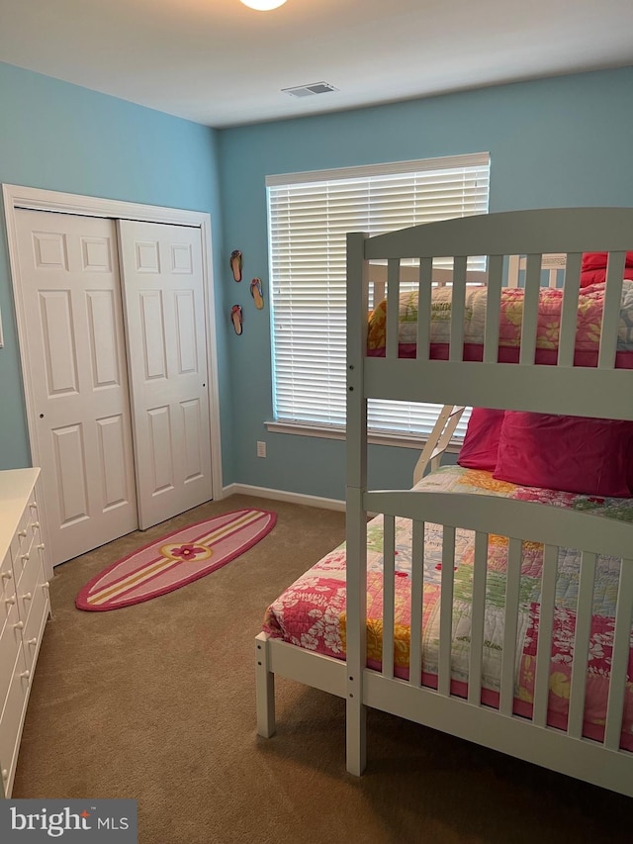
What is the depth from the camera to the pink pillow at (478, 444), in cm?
325.0
